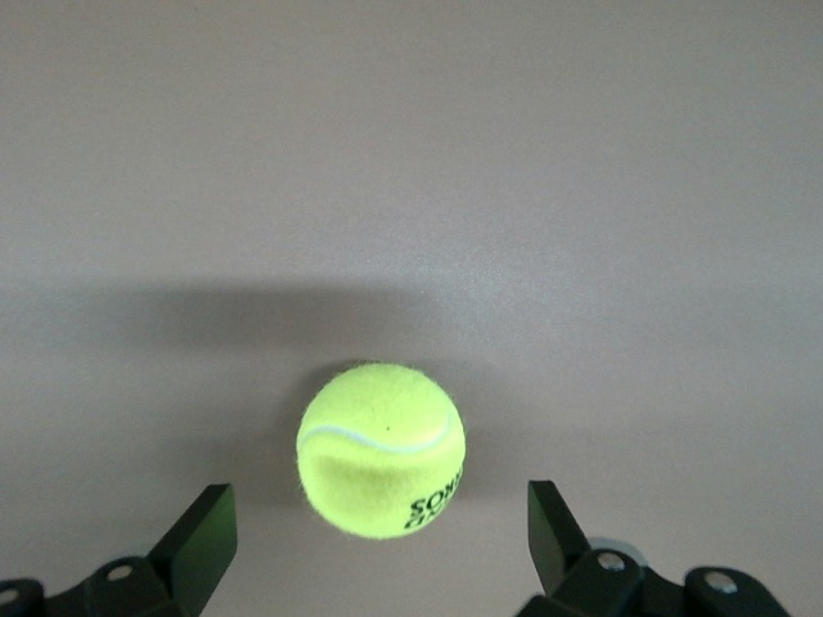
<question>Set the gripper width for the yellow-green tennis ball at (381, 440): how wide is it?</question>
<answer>5.8 centimeters</answer>
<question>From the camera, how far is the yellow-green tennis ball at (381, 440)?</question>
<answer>16.1 centimeters</answer>
